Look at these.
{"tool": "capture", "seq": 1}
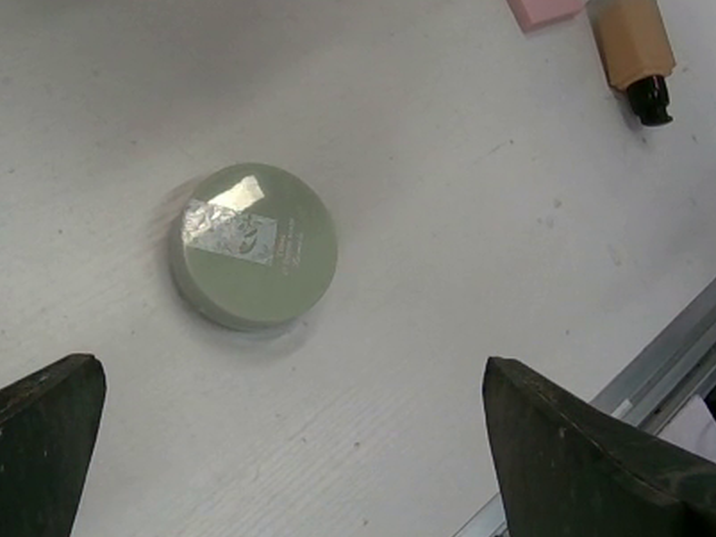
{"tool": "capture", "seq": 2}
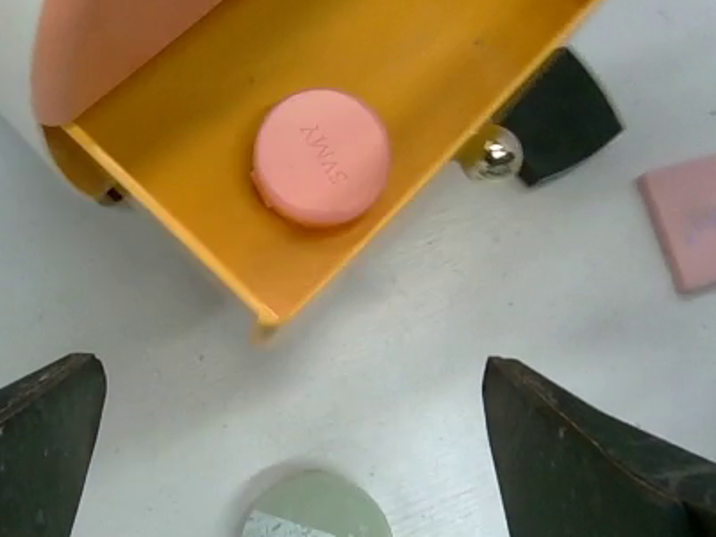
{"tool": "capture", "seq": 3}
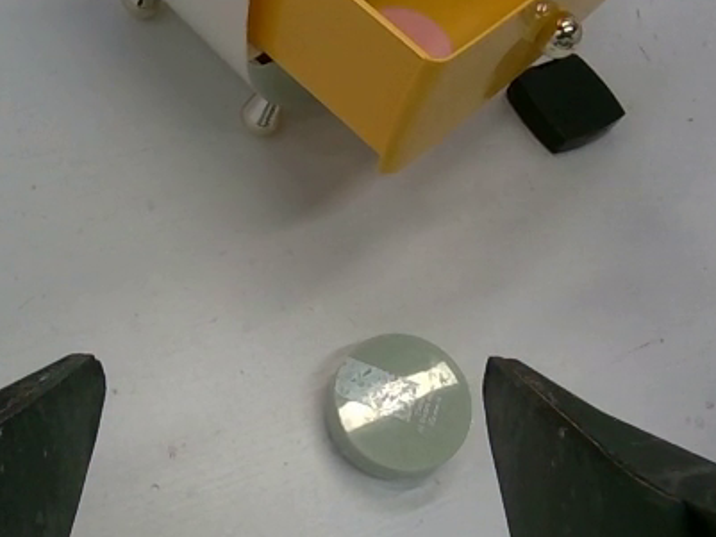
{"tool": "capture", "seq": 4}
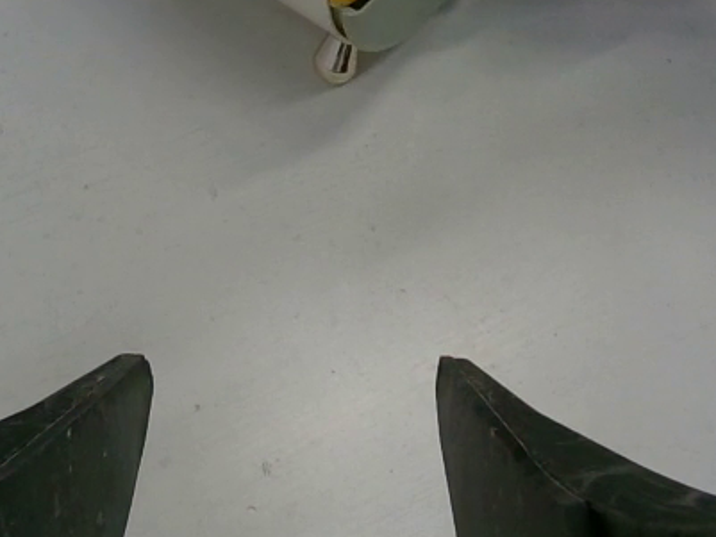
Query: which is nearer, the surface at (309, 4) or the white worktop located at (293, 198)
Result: the surface at (309, 4)
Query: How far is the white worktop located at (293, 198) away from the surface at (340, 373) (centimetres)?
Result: 10.1 cm
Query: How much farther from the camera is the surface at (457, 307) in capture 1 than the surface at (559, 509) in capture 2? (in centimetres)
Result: 28.9 cm
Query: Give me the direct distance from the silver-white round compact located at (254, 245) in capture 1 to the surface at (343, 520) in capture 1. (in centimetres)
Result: 13.9 cm
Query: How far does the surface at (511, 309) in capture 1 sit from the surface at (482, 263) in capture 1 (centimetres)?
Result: 3.2 cm
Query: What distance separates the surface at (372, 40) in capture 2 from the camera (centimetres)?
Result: 31.4 cm
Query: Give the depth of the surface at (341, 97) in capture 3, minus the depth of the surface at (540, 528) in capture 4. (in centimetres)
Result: 25.3 cm
